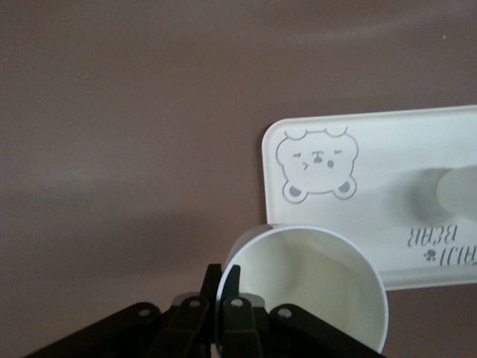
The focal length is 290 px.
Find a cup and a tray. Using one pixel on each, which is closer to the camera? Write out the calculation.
Cup: at (456, 192), depth ≈ 32.7 cm
Tray: at (358, 175), depth ≈ 36.0 cm
Comparison: 32.7 < 36.0
Answer: cup
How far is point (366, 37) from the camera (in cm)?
35.4
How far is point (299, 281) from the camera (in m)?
0.204
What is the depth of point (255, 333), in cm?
9.3
